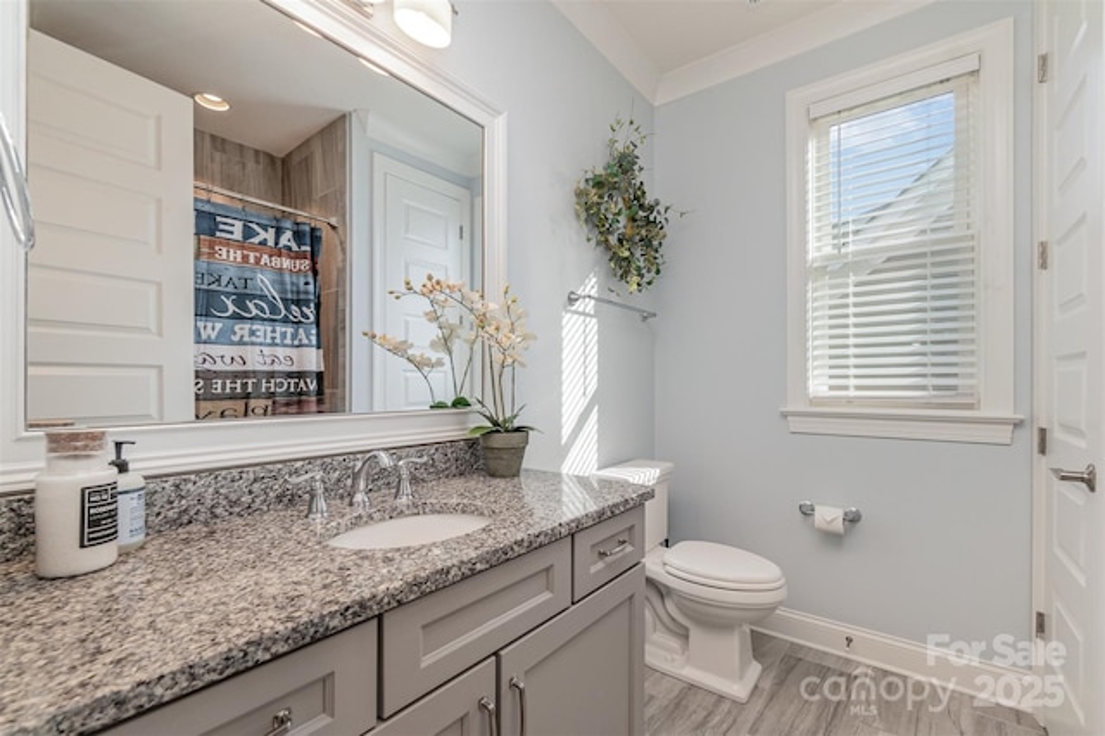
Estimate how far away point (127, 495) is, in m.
0.794
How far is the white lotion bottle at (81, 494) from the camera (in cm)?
71.0
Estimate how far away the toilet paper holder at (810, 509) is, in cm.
204.6
